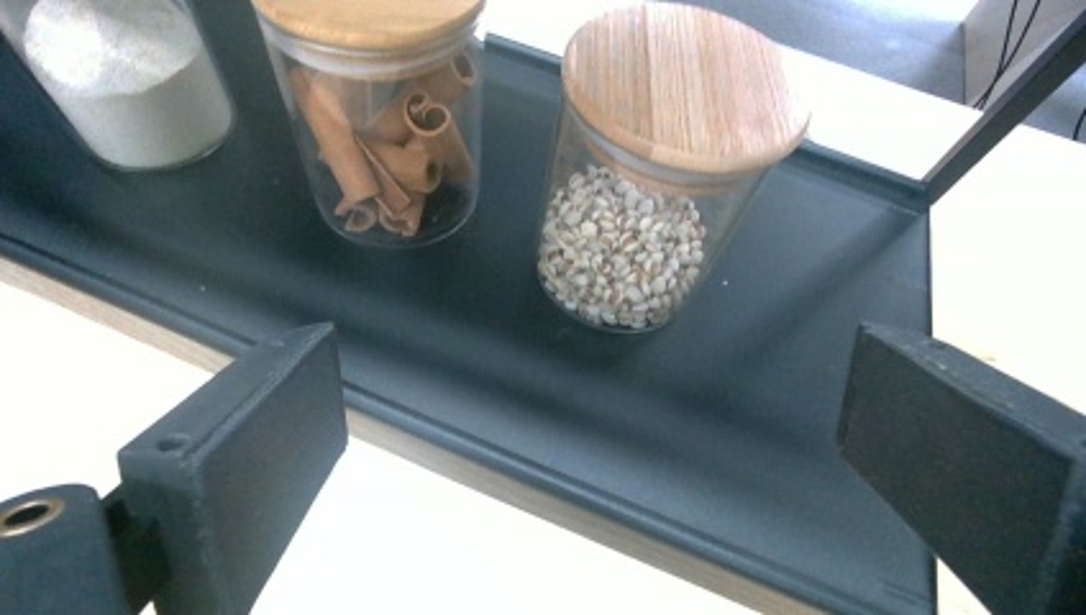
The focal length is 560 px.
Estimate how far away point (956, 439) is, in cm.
7.1
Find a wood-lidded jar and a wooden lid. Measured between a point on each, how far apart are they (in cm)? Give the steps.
Wood-lidded jar: pixel (375, 57), depth ≈ 14.3 cm
Wooden lid: pixel (672, 73), depth ≈ 14.7 cm
Difference in the image plane ≈ 7.8 cm
Depth difference = 14.7 - 14.3 = 0.4 cm
Straight-line distance = √(difference in the image plane² + depth difference²) = √(7.8² + 0.4²) = 7.8 cm
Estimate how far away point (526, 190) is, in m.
0.234
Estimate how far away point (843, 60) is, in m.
1.383
